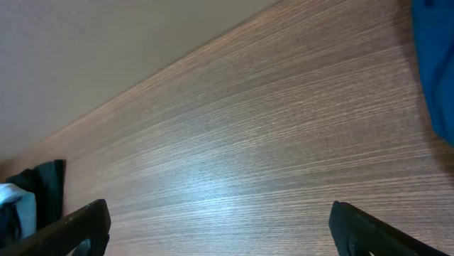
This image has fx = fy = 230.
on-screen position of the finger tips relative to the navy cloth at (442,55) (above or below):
Below
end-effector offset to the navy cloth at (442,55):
Right by 18.0 cm; up by 4.6 cm; forward by 12.7 cm
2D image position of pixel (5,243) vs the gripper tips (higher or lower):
Lower
